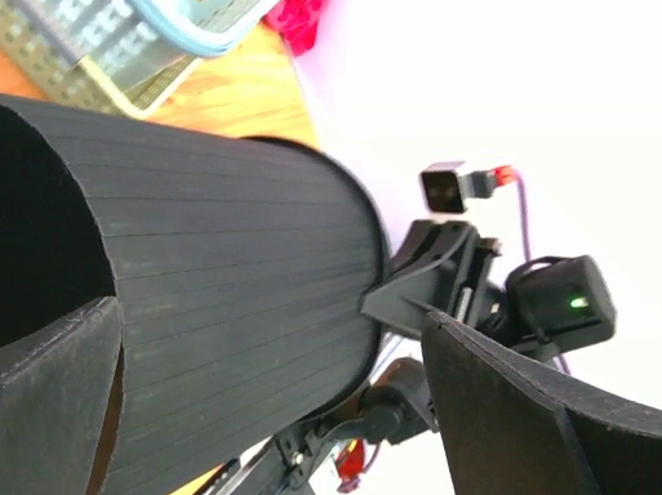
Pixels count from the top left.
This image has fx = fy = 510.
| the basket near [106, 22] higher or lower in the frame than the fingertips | Higher. |
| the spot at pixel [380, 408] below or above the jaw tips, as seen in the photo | Below. |
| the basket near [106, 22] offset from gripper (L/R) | Left by 0.128 metres. |
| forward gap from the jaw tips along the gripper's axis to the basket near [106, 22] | 0.276 metres. |
